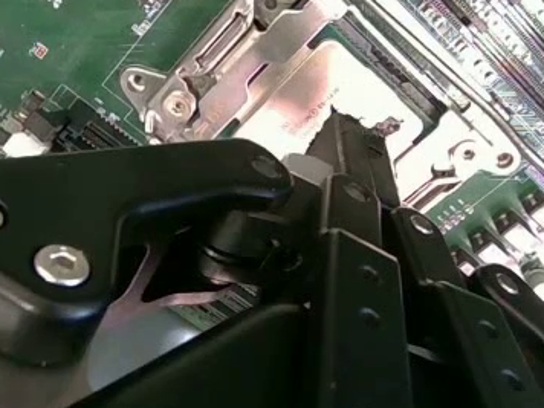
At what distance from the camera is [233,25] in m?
0.15

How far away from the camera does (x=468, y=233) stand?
192mm

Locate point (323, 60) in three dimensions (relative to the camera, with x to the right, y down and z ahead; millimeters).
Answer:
(14, -38, 157)

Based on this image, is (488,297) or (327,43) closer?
(488,297)

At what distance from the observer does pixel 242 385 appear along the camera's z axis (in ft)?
0.24

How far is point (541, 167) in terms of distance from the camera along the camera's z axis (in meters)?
0.18

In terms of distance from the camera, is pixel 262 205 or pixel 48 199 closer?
pixel 48 199

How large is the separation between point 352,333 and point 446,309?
0.02 metres

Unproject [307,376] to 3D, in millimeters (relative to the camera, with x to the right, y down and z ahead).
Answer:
(4, 21, 73)

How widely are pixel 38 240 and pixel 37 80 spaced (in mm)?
112

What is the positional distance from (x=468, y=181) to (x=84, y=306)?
0.14 m

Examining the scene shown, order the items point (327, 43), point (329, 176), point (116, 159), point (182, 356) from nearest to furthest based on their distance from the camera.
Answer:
point (182, 356), point (116, 159), point (329, 176), point (327, 43)

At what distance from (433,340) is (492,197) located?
10.3 centimetres

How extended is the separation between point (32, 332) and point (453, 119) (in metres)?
0.13

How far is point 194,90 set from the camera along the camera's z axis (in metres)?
0.17

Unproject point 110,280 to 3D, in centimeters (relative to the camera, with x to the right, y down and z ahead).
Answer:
(-2.0, 1.0, 7.7)

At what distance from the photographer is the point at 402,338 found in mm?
82

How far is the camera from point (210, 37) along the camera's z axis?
15.9cm

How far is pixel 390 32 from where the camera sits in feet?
0.52

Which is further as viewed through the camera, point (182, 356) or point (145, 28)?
point (145, 28)

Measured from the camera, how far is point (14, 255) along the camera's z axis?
0.240 ft

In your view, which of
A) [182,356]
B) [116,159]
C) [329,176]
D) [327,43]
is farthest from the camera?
[327,43]
